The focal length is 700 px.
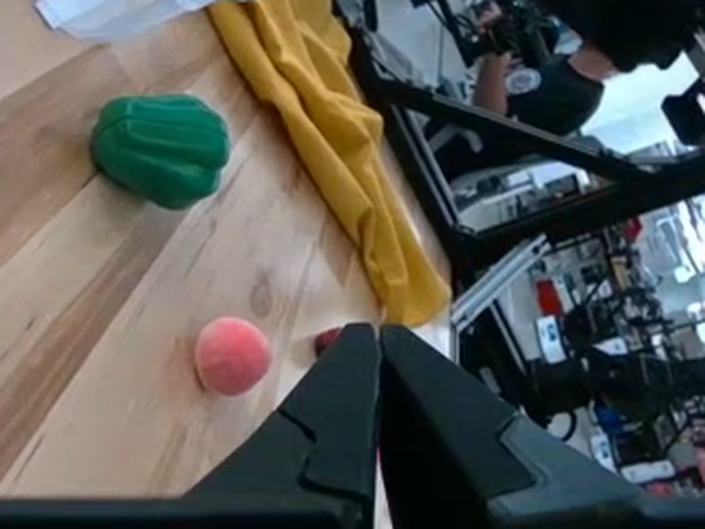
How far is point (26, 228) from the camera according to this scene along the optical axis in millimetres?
238

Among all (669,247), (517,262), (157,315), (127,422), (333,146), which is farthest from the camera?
(669,247)

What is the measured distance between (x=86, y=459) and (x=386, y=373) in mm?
180

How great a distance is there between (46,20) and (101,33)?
0.023 metres

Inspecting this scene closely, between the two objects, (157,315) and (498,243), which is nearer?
(157,315)

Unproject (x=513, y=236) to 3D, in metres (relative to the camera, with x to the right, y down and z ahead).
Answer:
(0.186, -0.033, 0.817)

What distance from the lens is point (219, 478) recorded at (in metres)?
0.061

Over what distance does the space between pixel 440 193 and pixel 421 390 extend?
2.543 feet

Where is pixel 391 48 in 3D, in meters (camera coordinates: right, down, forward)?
(0.041, -0.231, 0.735)

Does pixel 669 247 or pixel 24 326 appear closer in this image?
pixel 24 326

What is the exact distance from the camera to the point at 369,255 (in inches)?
21.70

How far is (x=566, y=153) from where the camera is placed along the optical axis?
74.9 cm

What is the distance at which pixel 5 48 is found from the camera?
254 millimetres

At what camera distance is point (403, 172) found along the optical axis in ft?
2.633

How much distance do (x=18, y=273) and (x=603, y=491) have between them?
215 millimetres

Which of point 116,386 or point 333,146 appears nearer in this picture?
point 116,386

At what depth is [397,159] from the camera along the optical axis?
0.795 m

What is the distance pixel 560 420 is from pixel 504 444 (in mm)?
949

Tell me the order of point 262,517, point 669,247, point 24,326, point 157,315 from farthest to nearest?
point 669,247, point 157,315, point 24,326, point 262,517

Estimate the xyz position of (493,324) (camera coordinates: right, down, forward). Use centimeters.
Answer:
(18.0, 7.6, 89.9)

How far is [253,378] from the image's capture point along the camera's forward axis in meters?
0.307

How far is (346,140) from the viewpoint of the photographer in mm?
538

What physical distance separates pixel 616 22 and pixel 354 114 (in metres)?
0.263
